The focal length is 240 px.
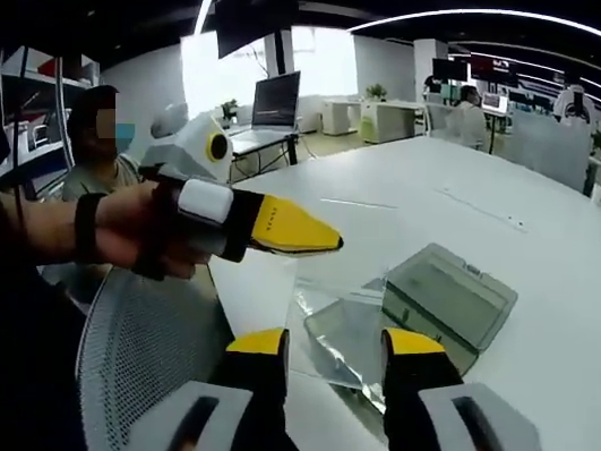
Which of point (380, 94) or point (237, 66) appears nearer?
point (237, 66)

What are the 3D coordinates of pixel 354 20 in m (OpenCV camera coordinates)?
(0.981, -4.302, 3.548)

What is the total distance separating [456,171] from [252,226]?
79.9cm

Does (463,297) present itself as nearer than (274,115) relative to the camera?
Yes

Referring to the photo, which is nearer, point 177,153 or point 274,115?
point 177,153

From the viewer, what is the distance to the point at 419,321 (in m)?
0.241

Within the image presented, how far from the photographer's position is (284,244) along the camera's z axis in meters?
0.129

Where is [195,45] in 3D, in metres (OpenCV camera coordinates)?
(-1.953, -3.089, 2.998)

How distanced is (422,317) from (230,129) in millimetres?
2509

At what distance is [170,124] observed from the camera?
0.552 ft

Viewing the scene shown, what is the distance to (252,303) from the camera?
0.340 m

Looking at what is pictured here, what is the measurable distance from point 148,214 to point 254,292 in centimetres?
23.4

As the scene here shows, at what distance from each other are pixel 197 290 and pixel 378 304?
0.989ft

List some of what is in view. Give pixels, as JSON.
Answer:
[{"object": "clear divider", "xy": [336, 288]}]

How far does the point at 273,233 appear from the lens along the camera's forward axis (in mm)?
129

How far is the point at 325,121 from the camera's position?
4467 millimetres

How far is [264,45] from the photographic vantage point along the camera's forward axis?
3.490 meters

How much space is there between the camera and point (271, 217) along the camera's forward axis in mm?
130
